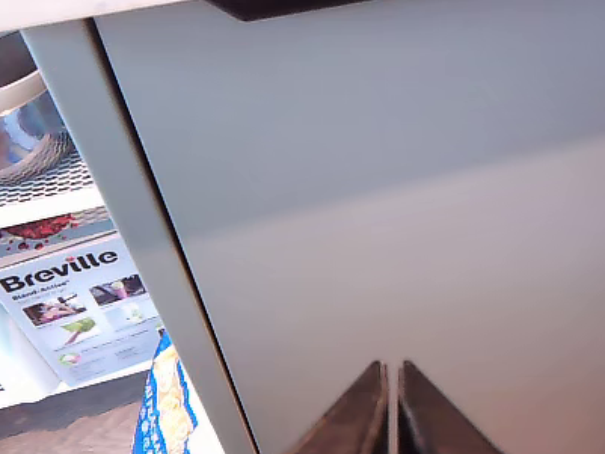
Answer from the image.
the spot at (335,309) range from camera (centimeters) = 34.0
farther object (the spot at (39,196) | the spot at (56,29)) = spot at (39,196)
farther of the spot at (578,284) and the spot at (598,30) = spot at (578,284)
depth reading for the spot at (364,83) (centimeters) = 23.6
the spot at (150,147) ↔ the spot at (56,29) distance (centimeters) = 5.1
